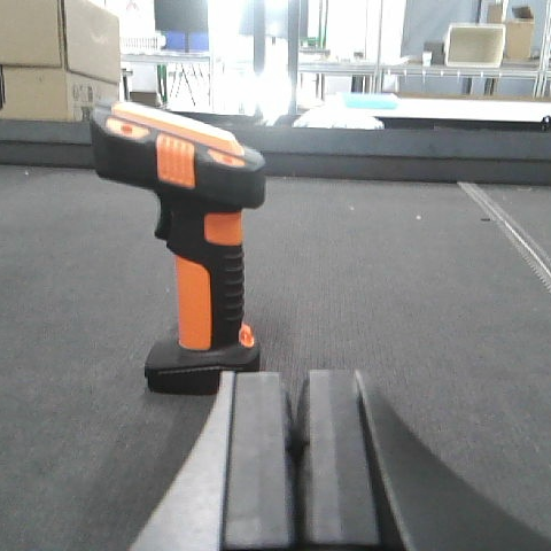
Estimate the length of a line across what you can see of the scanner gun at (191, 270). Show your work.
Actual size: about 18.3 cm
Edge pixels: (173, 113), (206, 394)
Size in the image = sqrt((206 - 173)^2 + (394 - 113)^2) = 283 px
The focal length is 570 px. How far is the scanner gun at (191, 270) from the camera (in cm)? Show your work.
Depth = focal length * actual size / size in the image = 570 * 18.3 / 283 = 36.9 cm
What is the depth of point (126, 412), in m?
0.367
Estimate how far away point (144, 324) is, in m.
0.480
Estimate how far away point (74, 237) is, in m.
0.681
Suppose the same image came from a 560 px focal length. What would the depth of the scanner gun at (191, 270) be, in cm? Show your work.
Depth = focal length * actual size / size in the image = 560 * 18.3 / 283 = 36.2 cm
